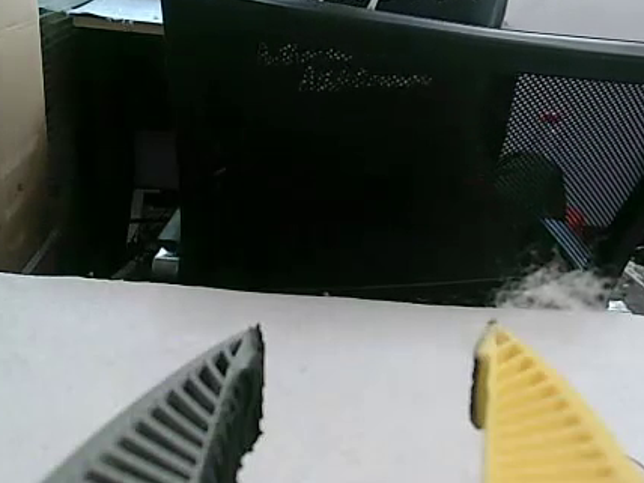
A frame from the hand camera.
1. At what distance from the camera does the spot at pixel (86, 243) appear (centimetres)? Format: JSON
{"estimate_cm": 161.9}
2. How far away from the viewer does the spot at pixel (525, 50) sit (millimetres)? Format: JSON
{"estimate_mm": 454}
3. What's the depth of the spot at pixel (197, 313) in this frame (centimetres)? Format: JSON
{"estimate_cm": 43.0}
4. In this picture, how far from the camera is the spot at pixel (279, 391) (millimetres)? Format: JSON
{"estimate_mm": 374}
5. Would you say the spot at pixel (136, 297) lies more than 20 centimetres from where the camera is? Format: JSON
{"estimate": true}
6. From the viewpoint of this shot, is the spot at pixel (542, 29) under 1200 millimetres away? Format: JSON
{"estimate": false}
